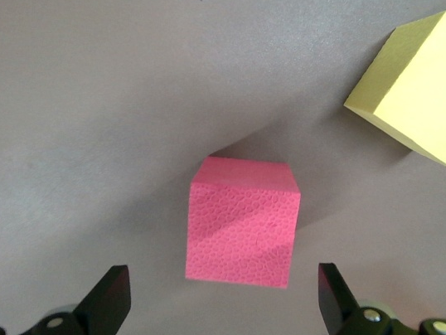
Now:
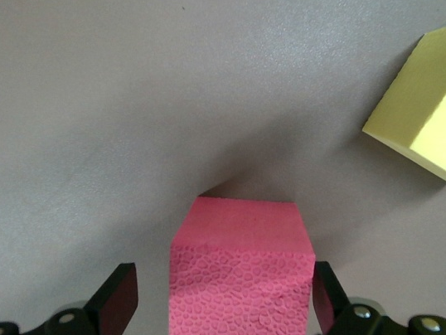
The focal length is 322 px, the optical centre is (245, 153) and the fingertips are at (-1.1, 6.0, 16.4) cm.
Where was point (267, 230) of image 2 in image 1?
[264, 178]
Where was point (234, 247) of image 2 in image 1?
[239, 186]
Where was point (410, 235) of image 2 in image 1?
[380, 193]
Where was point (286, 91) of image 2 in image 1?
[283, 71]
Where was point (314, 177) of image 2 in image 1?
[303, 143]
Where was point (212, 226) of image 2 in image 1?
[221, 174]
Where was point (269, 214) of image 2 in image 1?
[266, 169]
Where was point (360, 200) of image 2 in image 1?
[340, 162]
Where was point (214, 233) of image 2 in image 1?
[223, 177]
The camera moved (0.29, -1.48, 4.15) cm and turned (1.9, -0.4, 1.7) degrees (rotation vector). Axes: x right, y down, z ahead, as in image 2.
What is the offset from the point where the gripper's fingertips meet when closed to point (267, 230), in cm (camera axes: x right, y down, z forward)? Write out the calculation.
Match in image 1: (264, 178)
Lens distortion: small
Corrected for the turn = (264, 178) rotated by (-1.9, 0.4, -1.7) degrees = (267, 188)
Parallax in y = 188 − 230 = -42 px
Pixels from centre = 188 − 153 = 35 px
Depth = (focal length × move down − pixels from centre × move ahead) / parallax = (322 × (-1.48) − 35 × 4.15) / (-42) = (-476.56 − 145.25) / (-42) = -621.81 / (-42) = 14.8 cm
Right of the camera = (x − centre x) × depth / focal length = (267 − 245) × 14.8 / 322 = 1.0 cm
Down from the camera = (y − centre y) × depth / focal length = (230 − 153) × 14.8 / 322 = 3.5 cm
Offset = (right, down, depth) − fingertips = (1.0, 3.5, 14.8) − (-1.1, 6.0, 16.4) = (2.1, -2.5, -1.6) cm
Between the fingers? no
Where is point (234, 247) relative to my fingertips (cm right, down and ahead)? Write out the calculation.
Match in image 1: (239, 186)
Lens distortion: small
Corrected for the turn = (239, 186) rotated by (-1.9, 0.4, -1.7) degrees = (242, 197)
Parallax in y = 197 − 247 = -50 px
Pixels from centre = 197 − 153 = 44 px
Depth = (focal length × move down − pixels from centre × move ahead) / parallax = (322 × (-1.48) − 44 × 4.15) / (-50) = (-476.56 − 182.6) / (-50) = -659.16 / (-50) = 13.2 cm
Right of the camera = (x − centre x) × depth / focal length = (234 − 245) × 13.2 / 322 = -0.5 cm
Down from the camera = (y − centre y) × depth / focal length = (247 − 153) × 13.2 / 322 = 3.9 cm
Offset = (right, down, depth) − fingertips = (-0.5, 3.9, 13.2) − (-1.1, 6.0, 16.4) = (0.6, -2.1, -3.2) cm
Between the fingers? no
